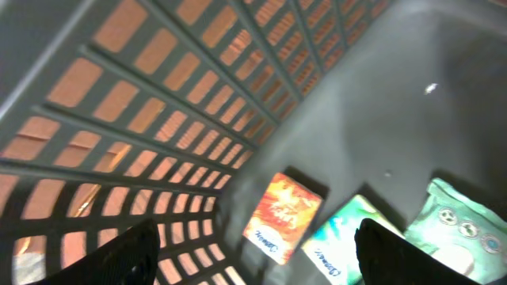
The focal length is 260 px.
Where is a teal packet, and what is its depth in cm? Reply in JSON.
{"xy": [456, 230], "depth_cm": 19.5}
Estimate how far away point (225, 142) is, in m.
0.242
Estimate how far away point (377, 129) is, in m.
0.262
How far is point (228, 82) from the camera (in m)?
0.193
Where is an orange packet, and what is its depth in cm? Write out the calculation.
Location: (289, 204)
Edges: (262, 250), (300, 185)
Size in the image = sqrt((300 - 262)^2 + (250 - 185)^2) = 75 px
Physical size: about 7.3 cm
Depth = focal length * physical size / size in the image = 260 * 7.3 / 75 = 25.3 cm
